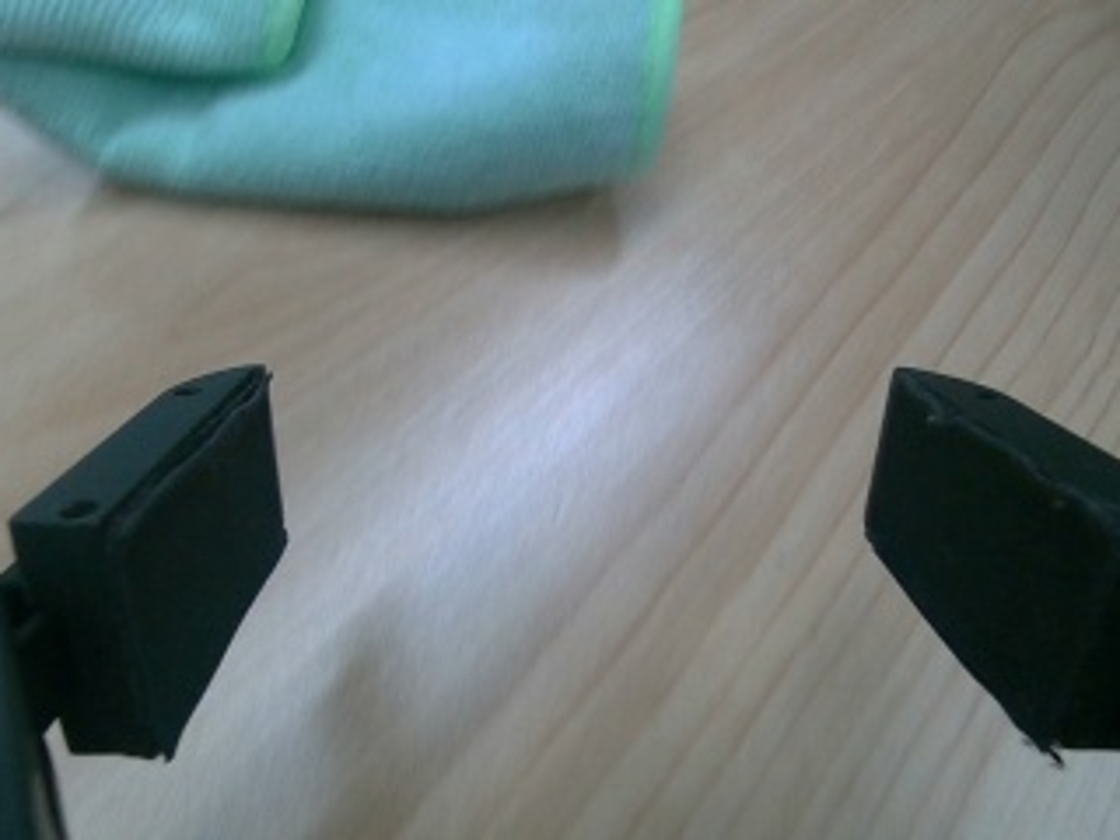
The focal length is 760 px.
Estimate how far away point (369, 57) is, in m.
0.176
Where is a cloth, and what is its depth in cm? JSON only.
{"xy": [365, 85], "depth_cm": 17.4}
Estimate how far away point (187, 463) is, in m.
0.080
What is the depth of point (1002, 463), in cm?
7.8
